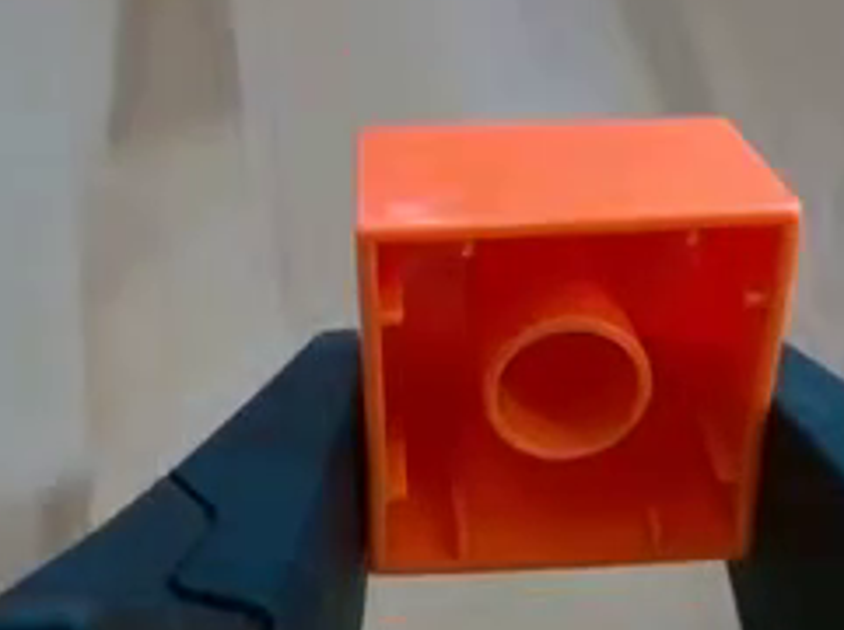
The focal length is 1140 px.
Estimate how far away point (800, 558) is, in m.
0.079
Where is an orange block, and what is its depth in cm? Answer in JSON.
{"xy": [572, 246], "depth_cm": 8.3}
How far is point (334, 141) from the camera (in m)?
0.230
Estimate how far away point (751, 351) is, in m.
0.086
